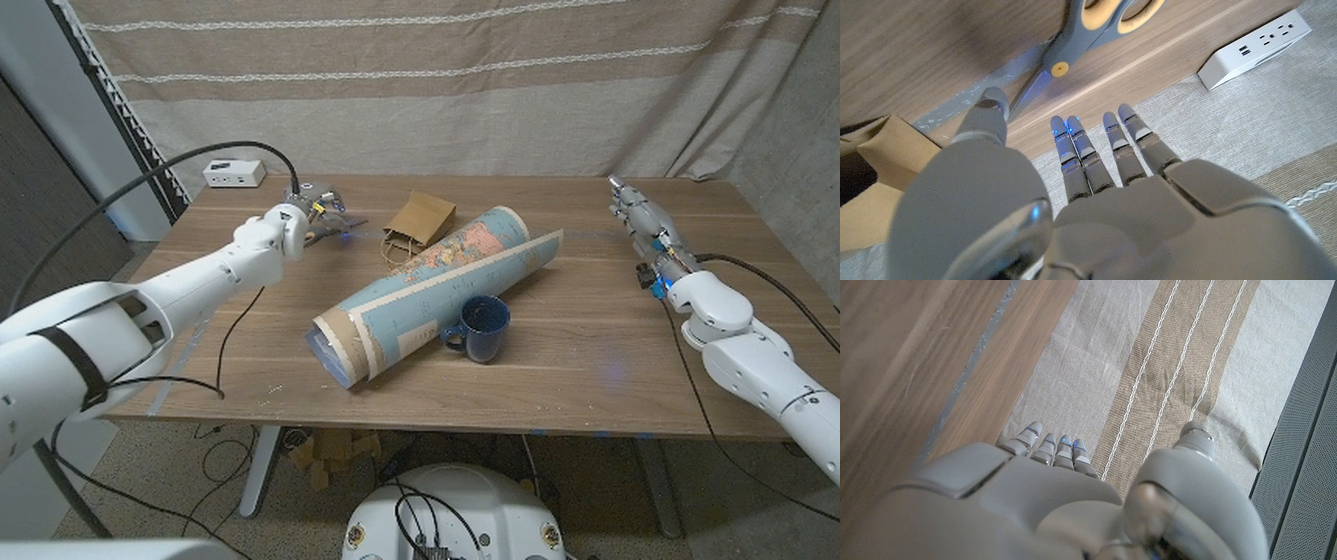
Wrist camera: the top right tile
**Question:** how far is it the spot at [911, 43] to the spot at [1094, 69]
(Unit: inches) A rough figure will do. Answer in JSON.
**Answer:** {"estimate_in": 6}

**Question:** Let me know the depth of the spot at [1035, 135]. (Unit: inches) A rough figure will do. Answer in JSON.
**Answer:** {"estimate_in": 12}

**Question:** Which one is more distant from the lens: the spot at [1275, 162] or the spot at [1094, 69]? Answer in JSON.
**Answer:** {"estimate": "spot at [1275, 162]"}

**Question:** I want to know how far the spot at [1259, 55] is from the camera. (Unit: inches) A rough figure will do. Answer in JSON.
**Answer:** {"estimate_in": 11}

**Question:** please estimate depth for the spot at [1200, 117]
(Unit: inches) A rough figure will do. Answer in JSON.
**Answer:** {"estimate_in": 14}

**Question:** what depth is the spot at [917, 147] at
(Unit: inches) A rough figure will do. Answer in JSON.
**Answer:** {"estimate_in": 7}

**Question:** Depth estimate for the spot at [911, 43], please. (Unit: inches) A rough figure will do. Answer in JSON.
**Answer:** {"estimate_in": 4}

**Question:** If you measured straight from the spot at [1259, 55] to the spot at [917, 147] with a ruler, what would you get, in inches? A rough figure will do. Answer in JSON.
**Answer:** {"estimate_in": 19}

